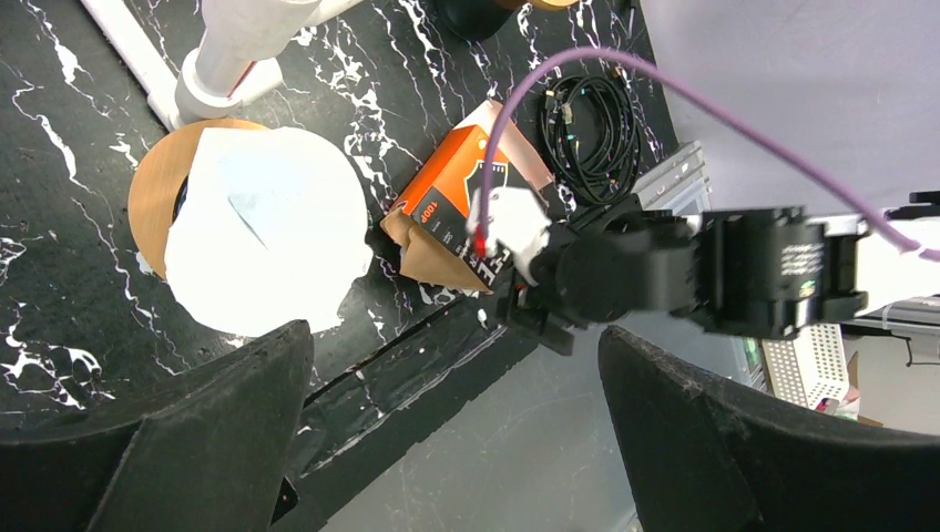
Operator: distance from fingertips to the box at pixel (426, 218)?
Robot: 34.3cm
